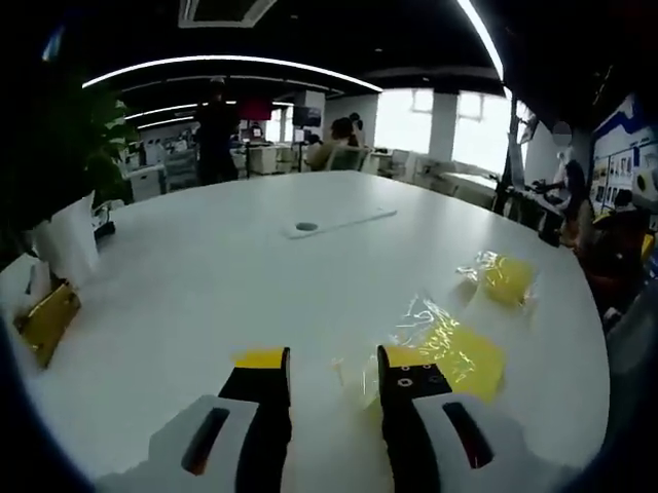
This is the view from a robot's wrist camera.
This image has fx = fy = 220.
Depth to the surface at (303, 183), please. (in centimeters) About 77.8 centimeters
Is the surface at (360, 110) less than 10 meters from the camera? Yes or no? Yes
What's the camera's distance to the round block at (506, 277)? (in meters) About 0.215 meters
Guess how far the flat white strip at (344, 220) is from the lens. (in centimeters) About 44.9 centimeters
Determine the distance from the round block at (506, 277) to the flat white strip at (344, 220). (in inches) About 12.7 inches
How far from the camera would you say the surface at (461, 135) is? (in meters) About 3.618 meters
